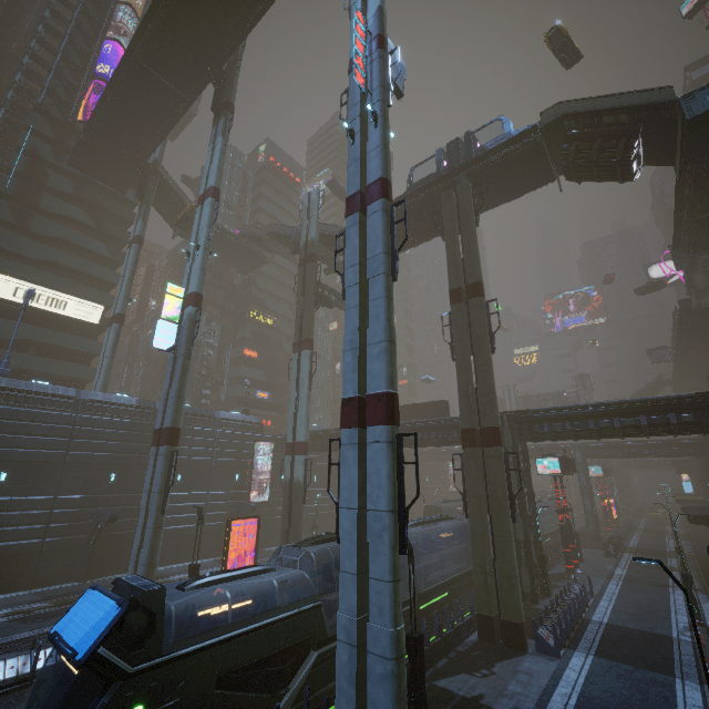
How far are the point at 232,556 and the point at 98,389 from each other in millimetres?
20127

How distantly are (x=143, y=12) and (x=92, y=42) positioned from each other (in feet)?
30.3

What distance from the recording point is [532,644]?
17.1 meters

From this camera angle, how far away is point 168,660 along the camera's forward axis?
8.85 metres

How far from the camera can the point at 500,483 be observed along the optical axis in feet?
60.5

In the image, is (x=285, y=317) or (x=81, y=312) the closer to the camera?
(x=81, y=312)

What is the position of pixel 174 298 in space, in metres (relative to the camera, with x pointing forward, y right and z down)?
(23.45, -11.91, -3.70)

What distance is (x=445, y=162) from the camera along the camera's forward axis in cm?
3114

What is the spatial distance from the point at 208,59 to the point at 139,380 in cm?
4768

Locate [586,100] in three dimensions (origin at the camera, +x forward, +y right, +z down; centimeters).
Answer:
(2252, 1474, -1615)

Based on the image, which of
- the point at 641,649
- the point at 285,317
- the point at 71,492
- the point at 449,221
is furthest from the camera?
the point at 285,317

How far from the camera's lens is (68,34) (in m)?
41.8

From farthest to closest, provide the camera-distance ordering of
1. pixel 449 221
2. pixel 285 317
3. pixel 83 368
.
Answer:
pixel 285 317, pixel 83 368, pixel 449 221

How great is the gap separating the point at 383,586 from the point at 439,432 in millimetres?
20254

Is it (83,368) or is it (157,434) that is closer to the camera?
(157,434)

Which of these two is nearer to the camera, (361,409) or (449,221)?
(361,409)

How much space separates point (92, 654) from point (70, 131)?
56.4m

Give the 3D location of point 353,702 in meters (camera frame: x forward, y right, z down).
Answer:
(9.66, -0.02, 9.50)

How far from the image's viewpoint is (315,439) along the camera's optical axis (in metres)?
38.5

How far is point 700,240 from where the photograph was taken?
95.9 ft

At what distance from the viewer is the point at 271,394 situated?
2167 inches

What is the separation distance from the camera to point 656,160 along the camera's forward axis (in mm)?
22719

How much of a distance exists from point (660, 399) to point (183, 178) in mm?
70561
